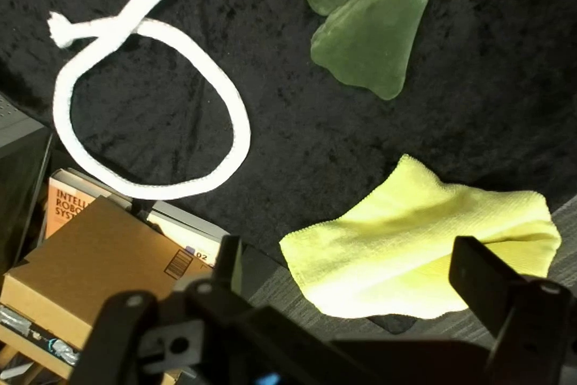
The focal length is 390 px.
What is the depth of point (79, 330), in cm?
66.7
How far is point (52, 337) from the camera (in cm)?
69.7
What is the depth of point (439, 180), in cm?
30.3
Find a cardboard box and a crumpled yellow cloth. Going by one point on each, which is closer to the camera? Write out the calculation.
Cardboard box: pixel (107, 251), depth: about 77.2 cm
Crumpled yellow cloth: pixel (384, 240), depth: about 28.3 cm
Comparison: 28.3 < 77.2
Closer to the camera: crumpled yellow cloth
